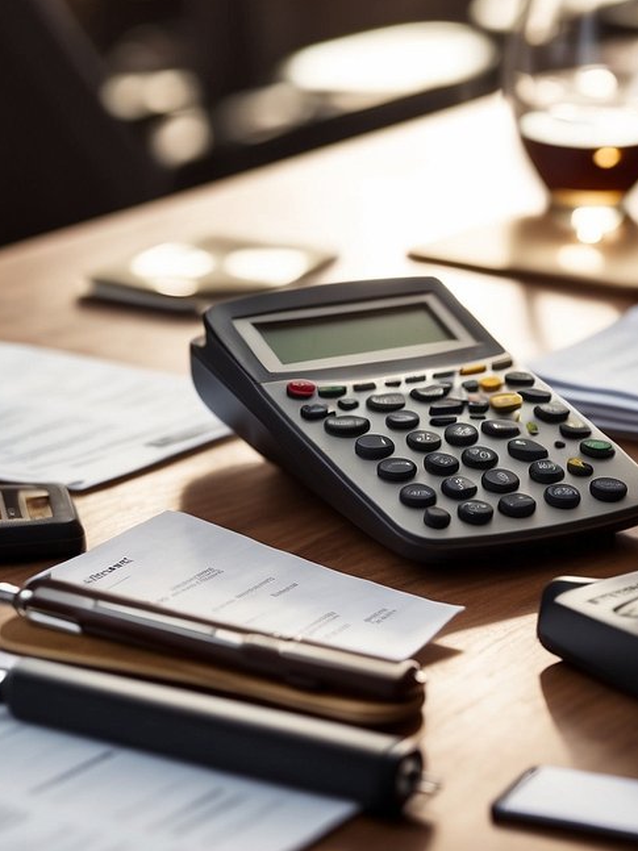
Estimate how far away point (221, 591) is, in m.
0.78
